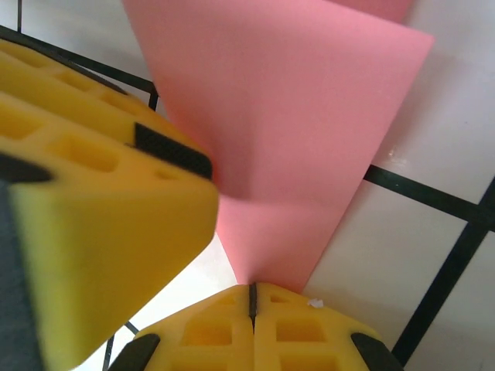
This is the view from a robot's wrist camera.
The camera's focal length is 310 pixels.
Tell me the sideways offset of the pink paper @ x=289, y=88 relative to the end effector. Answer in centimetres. right by 0.8cm
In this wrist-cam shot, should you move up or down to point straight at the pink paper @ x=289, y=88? up
